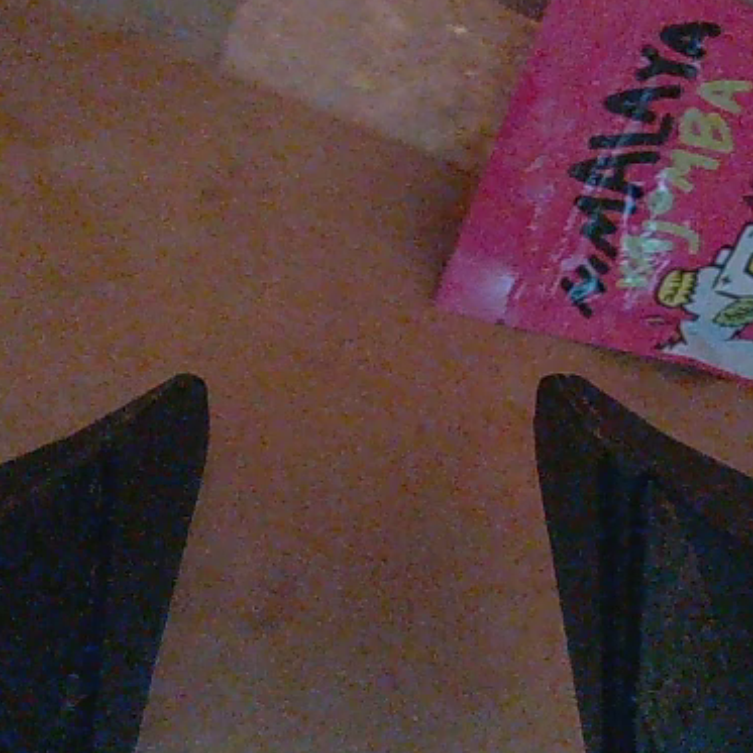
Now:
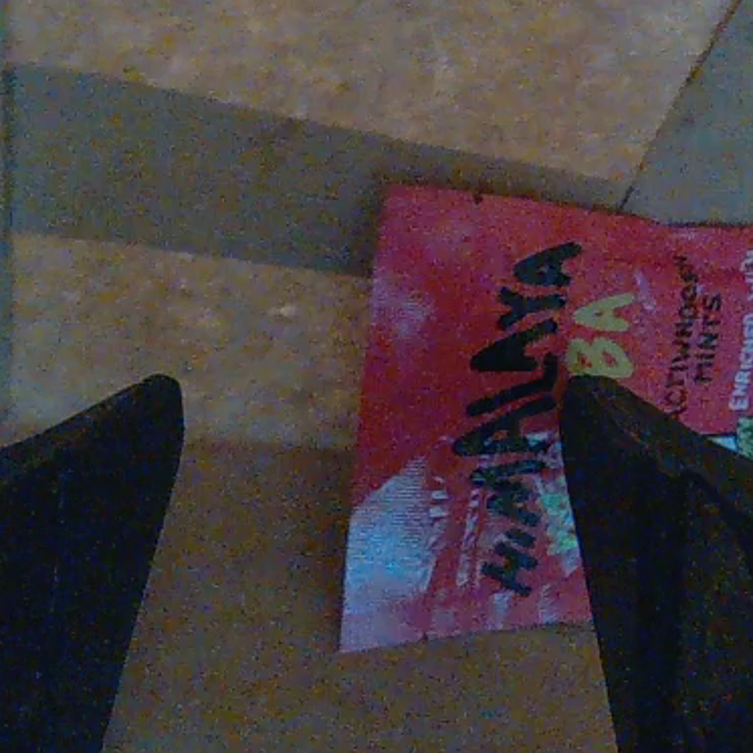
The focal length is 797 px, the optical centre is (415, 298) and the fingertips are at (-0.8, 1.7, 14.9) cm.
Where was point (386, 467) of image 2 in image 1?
[507, 176]
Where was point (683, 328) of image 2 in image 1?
out of view
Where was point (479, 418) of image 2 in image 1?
[595, 152]
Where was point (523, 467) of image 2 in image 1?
[618, 206]
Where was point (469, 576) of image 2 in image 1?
[548, 284]
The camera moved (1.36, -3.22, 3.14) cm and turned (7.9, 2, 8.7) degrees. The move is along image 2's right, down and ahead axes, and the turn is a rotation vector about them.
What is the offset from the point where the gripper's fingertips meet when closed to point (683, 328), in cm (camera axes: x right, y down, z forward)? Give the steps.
In image 1: out of view, so can't triangulate
Depth ≈ 14.9 cm
Right of the camera = (x − centre x) × depth / focal length = (683 − 415) × 14.9 / 797 = 5.0 cm
Down from the camera = (y − centre y) × depth / focal length = (328 − 298) × 14.9 / 797 = 0.6 cm
From the fingertips = (right, down, depth) − fingertips = (5.0, 0.6, 14.9) − (-0.8, 1.7, 14.9) = (5.8, -1.1, 0.0) cm
If I closed now, would that point be between the fingertips? no
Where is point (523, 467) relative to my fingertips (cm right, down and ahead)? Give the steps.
In image 1: (618, 206)
Lens distortion: small
Corrected for the turn = (618, 206) rotated by (-7.9, -2, -8.7) degrees = (579, 289)
Parallax in y = 289 − 467 = -178 px
Pixels from centre = 289 − 298 = -9 px
Depth = (focal length × move down − pixels from centre × move ahead) / parallax = (797 × (-3.22) − (-9) × 3.14) / (-178) = (-2566.34 − (-28.26)) / (-178) = -2538.08 / (-178) = 14.3 cm
Right of the camera = (x − centre x) × depth / focal length = (523 − 415) × 14.3 / 797 = 1.9 cm
Down from the camera = (y − centre y) × depth / focal length = (467 − 298) × 14.3 / 797 = 3.0 cm
From the fingertips = (right, down, depth) − fingertips = (1.9, 3.0, 14.3) − (-0.8, 1.7, 14.9) = (2.7, 1.3, -0.6) cm
If I closed now, would that point be between the fingertips? maybe
